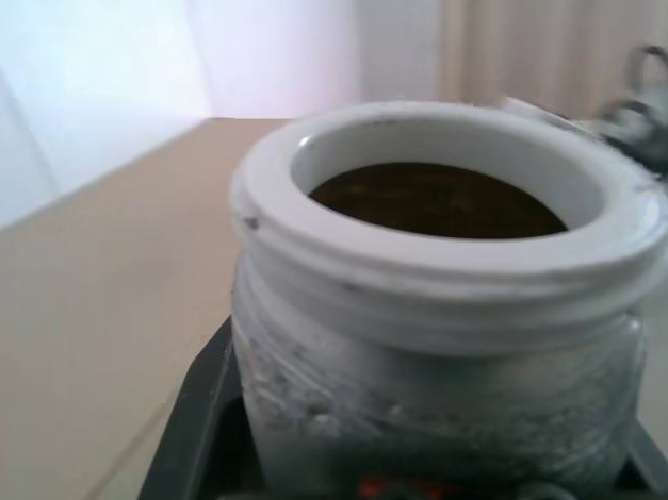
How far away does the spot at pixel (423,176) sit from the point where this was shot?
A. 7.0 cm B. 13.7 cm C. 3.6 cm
A.
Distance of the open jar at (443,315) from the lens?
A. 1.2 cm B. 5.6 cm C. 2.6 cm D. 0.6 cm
B.
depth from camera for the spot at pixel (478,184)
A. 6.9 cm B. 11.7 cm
A.
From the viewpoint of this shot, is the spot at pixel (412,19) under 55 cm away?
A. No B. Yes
A.
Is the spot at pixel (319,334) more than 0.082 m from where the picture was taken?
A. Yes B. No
B.
